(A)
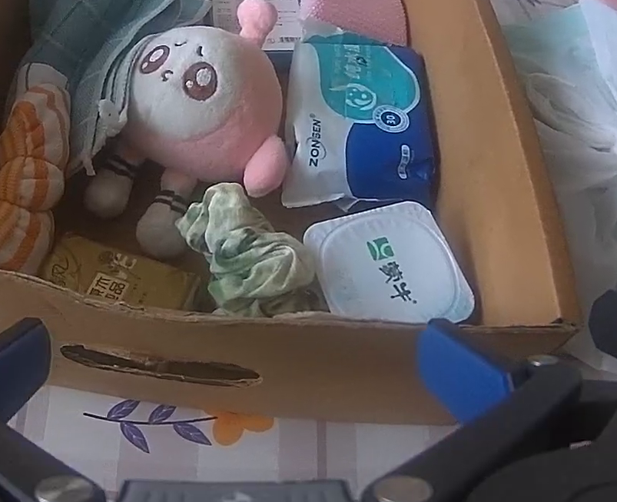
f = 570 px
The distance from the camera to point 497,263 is 9.1 in.
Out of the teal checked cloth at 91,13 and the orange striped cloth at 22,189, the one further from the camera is the teal checked cloth.
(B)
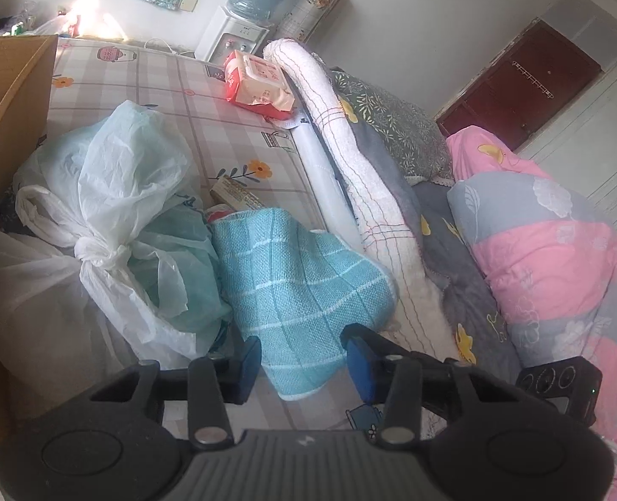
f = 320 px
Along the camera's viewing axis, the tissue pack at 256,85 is 18.1 in out.
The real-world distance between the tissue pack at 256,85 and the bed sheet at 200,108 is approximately 3.9 in.
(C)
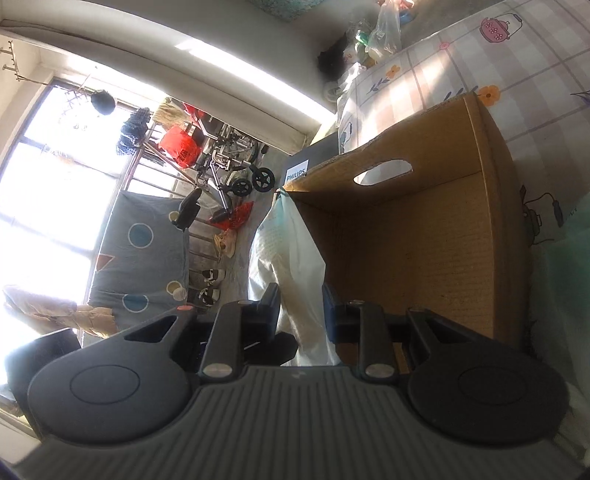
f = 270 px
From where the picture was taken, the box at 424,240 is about 12.9 in away.
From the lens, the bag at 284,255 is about 5.4 in away.
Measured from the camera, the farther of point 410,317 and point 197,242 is point 197,242.
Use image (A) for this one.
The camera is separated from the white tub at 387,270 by 9.5 in.
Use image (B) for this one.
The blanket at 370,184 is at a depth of 17.7 in.
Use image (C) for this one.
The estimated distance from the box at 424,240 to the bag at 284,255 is 10.0 in.
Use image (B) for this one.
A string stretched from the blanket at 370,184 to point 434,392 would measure 15.5 in.
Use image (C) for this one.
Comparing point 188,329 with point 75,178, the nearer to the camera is point 188,329.
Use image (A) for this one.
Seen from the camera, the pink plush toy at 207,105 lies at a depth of 10.7 in.
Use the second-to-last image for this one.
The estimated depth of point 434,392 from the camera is 3.4 in.
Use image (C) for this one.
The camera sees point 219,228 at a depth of 99.2 in.
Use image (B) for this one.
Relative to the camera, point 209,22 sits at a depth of 54.8 in.
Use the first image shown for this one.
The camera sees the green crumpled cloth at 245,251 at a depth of 9.0 in.
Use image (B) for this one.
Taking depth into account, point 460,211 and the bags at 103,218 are 25.7 in apart.
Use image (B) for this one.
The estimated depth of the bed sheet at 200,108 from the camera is 16.9 in.
